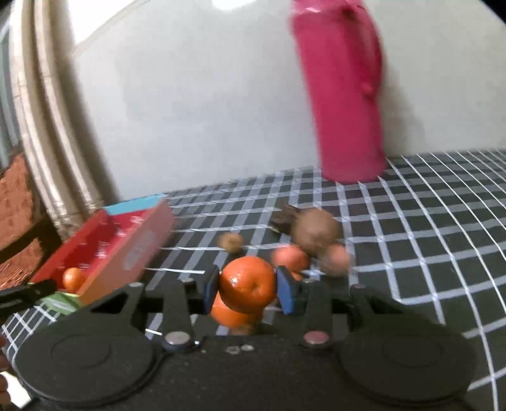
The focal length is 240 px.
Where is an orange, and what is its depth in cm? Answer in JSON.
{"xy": [248, 279], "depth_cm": 11.9}
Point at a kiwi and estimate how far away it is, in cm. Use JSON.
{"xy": [315, 229], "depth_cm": 23.1}
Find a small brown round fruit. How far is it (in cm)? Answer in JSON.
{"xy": [231, 242], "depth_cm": 28.8}
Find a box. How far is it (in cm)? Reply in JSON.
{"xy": [120, 256], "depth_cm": 26.4}
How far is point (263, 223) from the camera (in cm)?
34.2
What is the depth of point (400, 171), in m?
0.363
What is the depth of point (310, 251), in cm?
23.3
